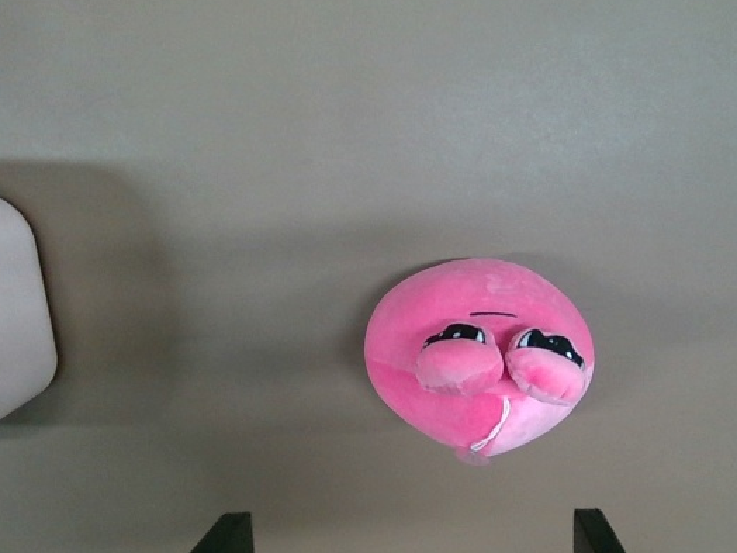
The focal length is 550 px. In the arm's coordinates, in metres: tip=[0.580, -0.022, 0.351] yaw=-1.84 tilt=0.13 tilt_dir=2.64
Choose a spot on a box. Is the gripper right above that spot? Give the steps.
Box: at (16, 313)
Spot straight below the gripper: (437, 349)
Gap right in the image ≈ -0.350 m
Gap up in the image ≈ 0.001 m
Image right, in the arm's axes = (cos(yaw), sin(yaw)) = (cos(-1.84), sin(-1.84)) = (-0.266, -0.964)
Image up, in the arm's axes = (-sin(yaw), cos(yaw)) = (0.964, -0.266)
Move = gap right × image right + gap up × image up = -0.350 × (-0.266, -0.964) + 0.001 × (0.964, -0.266) = (0.094, 0.337) m
New position = tip + move = (0.580, -0.022) + (0.094, 0.337) = (0.674, 0.315) m
Distance to move = √(0.094² + 0.337²) = 0.350 m
Lined up (within 0.02 m)? 0.350 ≥ 0.02, so no
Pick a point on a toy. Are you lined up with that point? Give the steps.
Toy: at (477, 351)
Spot straight below the gripper: (437, 349)
Gap right in the image ≈ 0.024 m
Gap up in the image ≈ 0.001 m
Image right, in the arm's axes = (cos(yaw), sin(yaw)) = (cos(-1.84), sin(-1.84)) = (-0.266, -0.964)
Image up, in the arm's axes = (-sin(yaw), cos(yaw)) = (0.964, -0.266)
Move = gap right × image right + gap up × image up = 0.024 × (-0.266, -0.964) + 0.001 × (0.964, -0.266) = (-0.005, -0.023) m
New position = tip + move = (0.580, -0.022) + (-0.005, -0.023) = (0.575, -0.045) m
Distance to move = √((-0.005)² + (-0.023)²) = 0.024 m
Lined up (within 0.02 m)? 0.024 ≥ 0.02, so no
